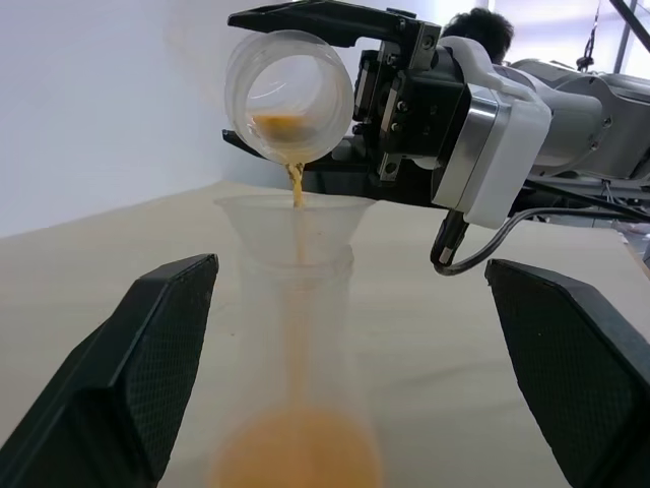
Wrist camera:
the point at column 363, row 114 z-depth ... 7.9 in.
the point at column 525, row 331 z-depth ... 3.3 in.
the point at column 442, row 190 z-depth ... 6.2 in.
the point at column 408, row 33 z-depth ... 6.6 in.
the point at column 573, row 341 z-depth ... 2.7 in.
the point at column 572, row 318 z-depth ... 2.7 in.
